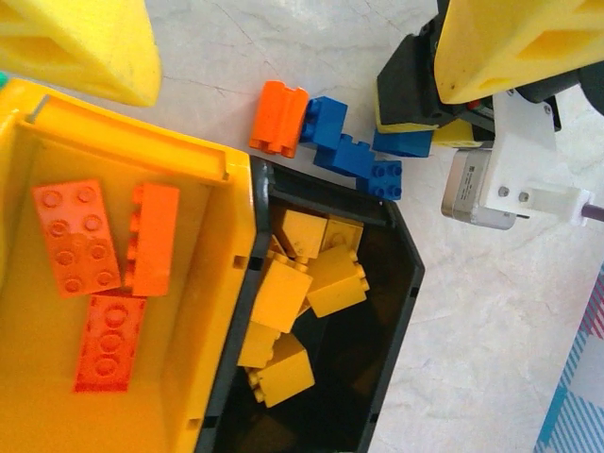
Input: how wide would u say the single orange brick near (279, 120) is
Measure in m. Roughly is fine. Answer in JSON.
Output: {"estimate_m": 0.03}
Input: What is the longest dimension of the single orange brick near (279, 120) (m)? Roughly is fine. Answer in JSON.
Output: {"estimate_m": 0.05}
